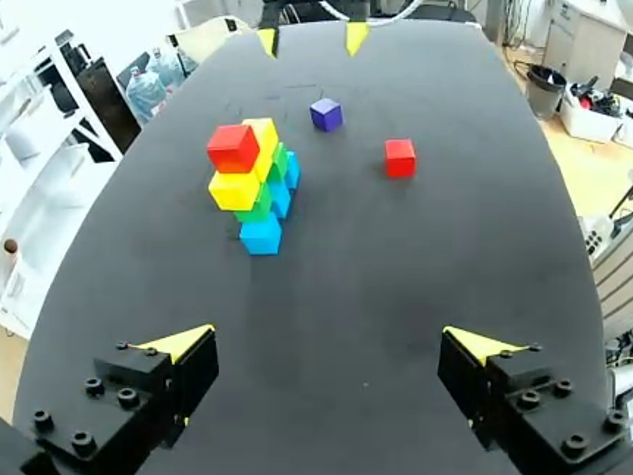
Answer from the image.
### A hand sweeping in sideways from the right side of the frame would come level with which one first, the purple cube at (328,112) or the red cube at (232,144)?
the purple cube

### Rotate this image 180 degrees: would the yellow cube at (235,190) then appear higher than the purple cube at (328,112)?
yes

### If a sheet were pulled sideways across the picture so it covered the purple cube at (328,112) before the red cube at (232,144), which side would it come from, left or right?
right

